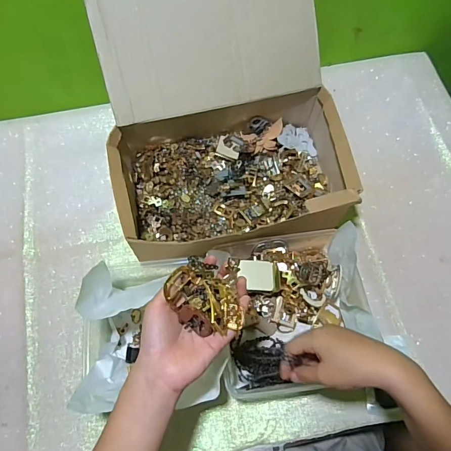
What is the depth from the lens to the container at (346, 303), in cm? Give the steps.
Edges: (356, 228), (226, 389)
Real span parallel to the image plane ≈ 28.0 cm
Apparent span = √((356 − 226)² + (389 − 228)²) = 207 px
Focal length ≈ 370 px
Distance from the camera = focal length × real span / apparent span = 370 × 28.0 / 207 = 50.0 cm
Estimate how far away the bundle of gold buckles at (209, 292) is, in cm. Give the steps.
Edges: (164, 297), (239, 297)
Real span parallel to the image plane ≈ 7.4 cm
Apparent span = 239 − 164 = 75 px
Distance from the camera = focal length × real span / apparent span = 370 × 7.4 / 75 = 36.5 cm
